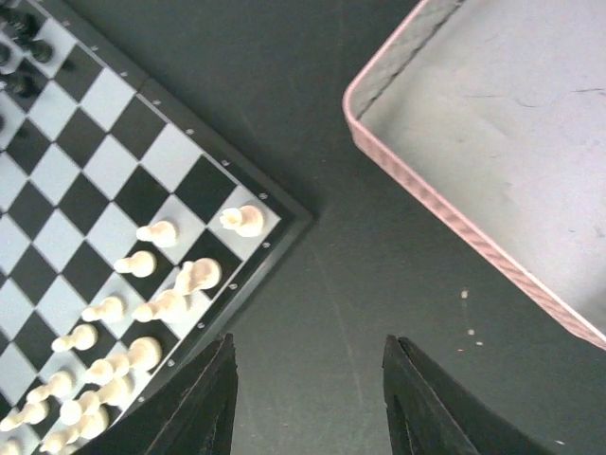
The spot at column 20, row 318 to the spot at column 567, row 364, how far? I need it in mm. A rough figure will do.
=> 338 millimeters
Estimate, in the real 3D scene, the distance from the spot at column 357, row 24 to the spot at column 445, row 112. I need it in mm. A rough figure will do.
=> 76 millimeters
distance camera the spot at column 567, row 364
I need it in mm. A rough figure will do.
=> 187 millimeters
